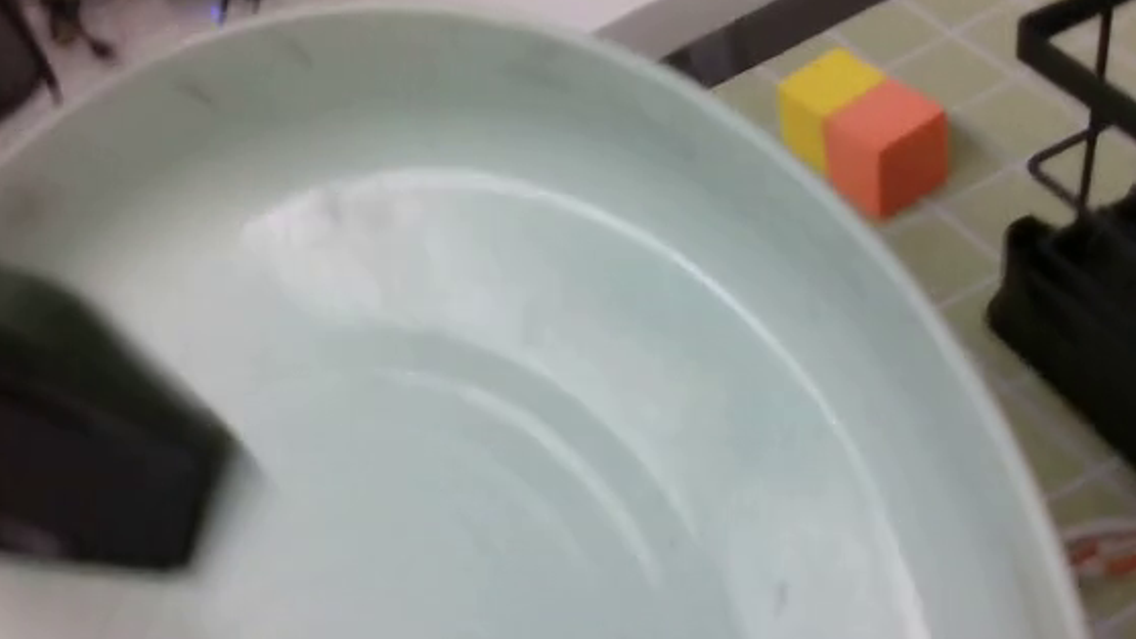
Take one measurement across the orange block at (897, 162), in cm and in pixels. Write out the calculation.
Real size ≈ 5.0 cm
Edge pixels: (856, 98), (920, 198)
Size in the image = √((920 - 856)² + (198 - 98)²) = 119 px
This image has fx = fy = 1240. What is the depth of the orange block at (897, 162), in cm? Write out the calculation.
Distance = focal length × real size / size in the image = 1240 × 5.0 / 119 = 52.1 cm
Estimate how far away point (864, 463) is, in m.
0.136
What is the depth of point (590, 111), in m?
0.144
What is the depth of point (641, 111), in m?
0.139
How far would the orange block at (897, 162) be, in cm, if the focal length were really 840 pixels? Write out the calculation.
Distance = focal length × real size / size in the image = 840 × 5.0 / 119 = 35.3 cm
